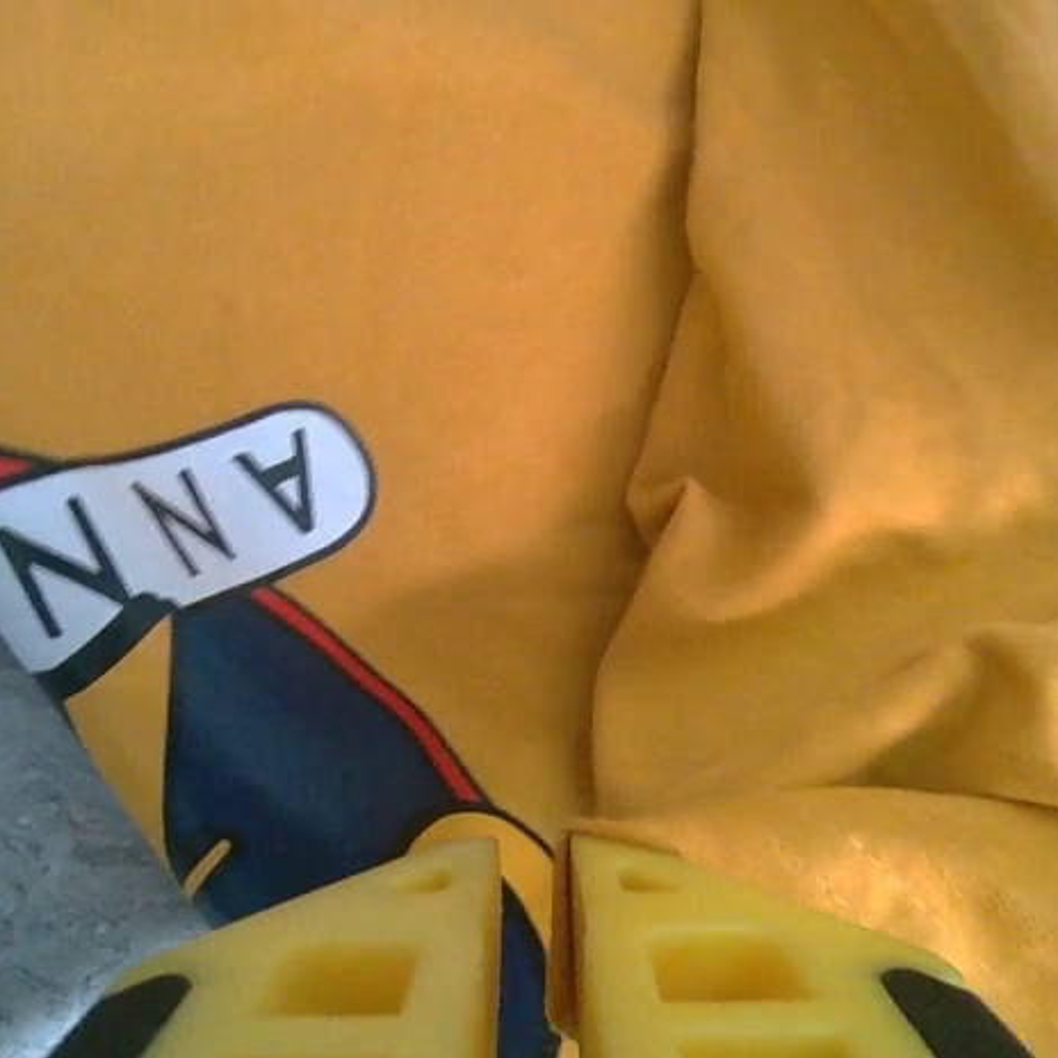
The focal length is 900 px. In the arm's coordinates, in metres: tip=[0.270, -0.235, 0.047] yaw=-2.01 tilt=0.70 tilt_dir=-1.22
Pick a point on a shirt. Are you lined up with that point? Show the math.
Shirt: pixel (917, 457)
Where the gripper would land if lowered straight down: (435, 829)
Error right in the image ≈ 0.051 m
Error up in the image ≈ 0.047 m
Image right, in the arm's axes = (cos(yaw), sin(yaw)) = (cos(-2.01), sin(-2.01)) = (-0.425, -0.905)
Image up, in the arm's axes = (-sin(yaw), cos(yaw)) = (0.905, -0.425)
Move = error right × image right + error up × image up = 0.051 × (-0.425, -0.905) + 0.047 × (0.905, -0.425) = (0.021, -0.066) m
Target = tip + move = (0.270, -0.235) + (0.021, -0.066) = (0.291, -0.301) m
Length of the move = √(0.021² + (-0.066)²) = 0.069 m
Lined up (within 0.02 m)? 0.069 ≥ 0.02, so no
